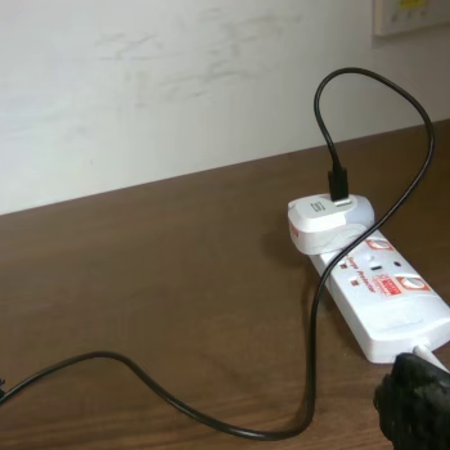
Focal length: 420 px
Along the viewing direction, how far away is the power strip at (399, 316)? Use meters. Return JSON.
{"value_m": 0.285}
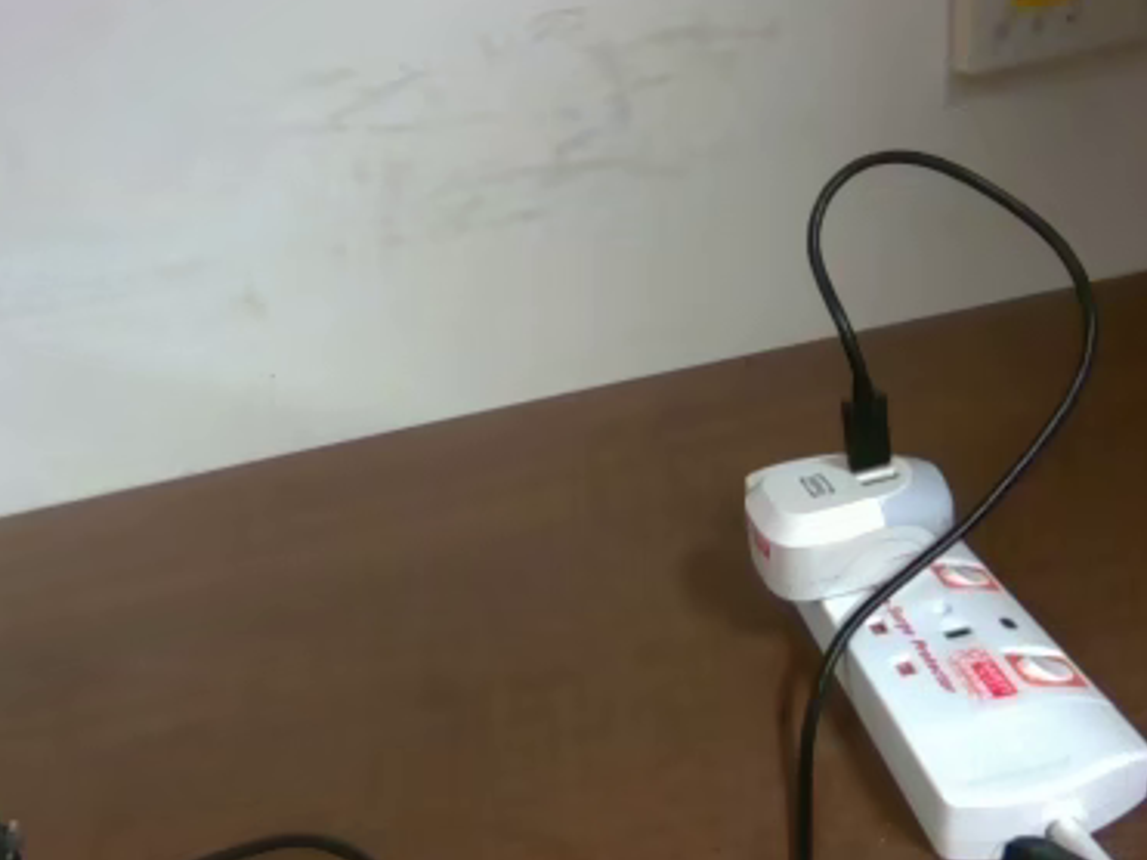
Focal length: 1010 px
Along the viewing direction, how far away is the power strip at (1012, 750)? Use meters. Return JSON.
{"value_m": 0.284}
